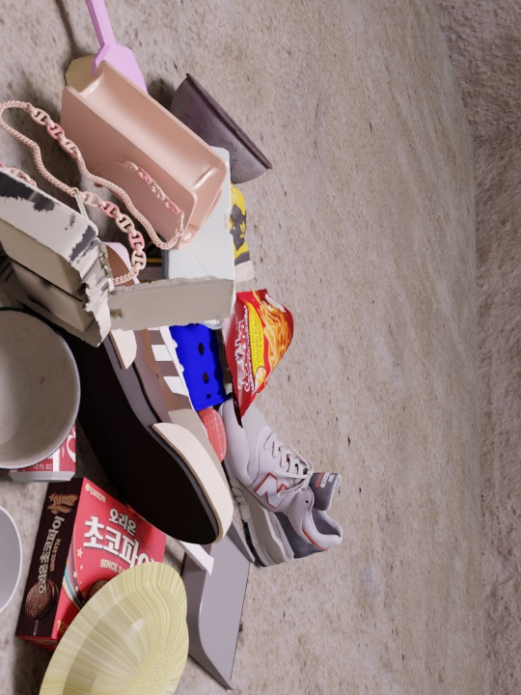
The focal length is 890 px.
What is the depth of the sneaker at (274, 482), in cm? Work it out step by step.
Edge pixels: (230, 399), (286, 561)
True size across the view ≈ 21.2 cm
Size in pixels = √((286 − 230)² + (561 − 399)²) = 171 px
Distance from the camera = focal length × true size / size in pixels = 890 × 21.2 / 171 = 110.3 cm
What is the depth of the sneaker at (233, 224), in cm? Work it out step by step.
Edge pixels: (139, 275), (255, 275)
True size across the view ≈ 12.6 cm
Size in pixels = 255 − 139 = 116 px
Distance from the camera = focal length × true size / size in pixels = 890 × 12.6 / 116 = 96.7 cm
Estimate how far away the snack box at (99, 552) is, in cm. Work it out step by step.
Edge pixels: (87, 478), (49, 649)
True size across the view ≈ 15.4 cm
Size in pixels = √((87 − 49)² + (649 − 478)²) = 175 px
Distance from the camera = focal length × true size / size in pixels = 890 × 15.4 / 175 = 78.3 cm
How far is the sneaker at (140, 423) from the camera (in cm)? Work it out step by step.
Edge pixels: (115, 331), (201, 545)
True size across the view ≈ 20.7 cm
Size in pixels = √((201 − 115)² + (545 − 331)²) = 231 px
Distance from the camera = focal length × true size / size in pixels = 890 × 20.7 / 231 = 79.8 cm
